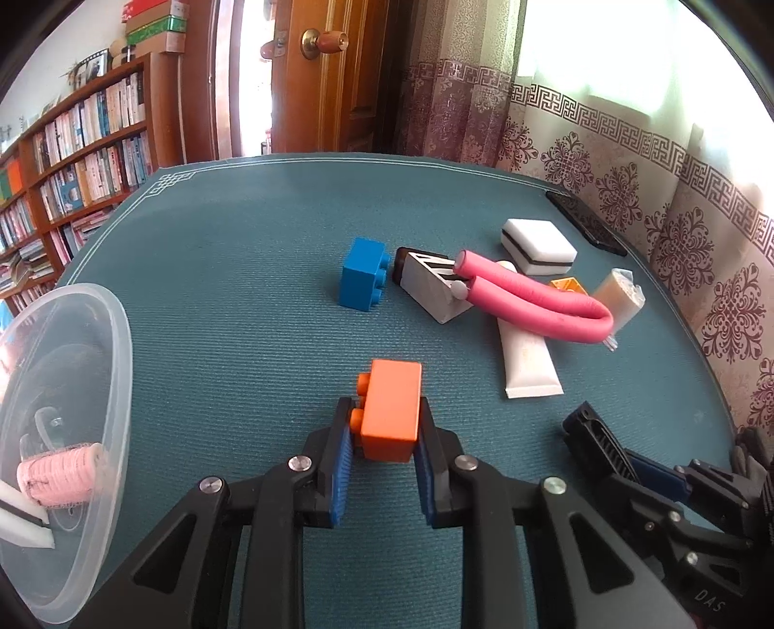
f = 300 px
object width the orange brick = 2 cm.
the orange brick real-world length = 4 cm.
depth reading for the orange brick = 10 cm.
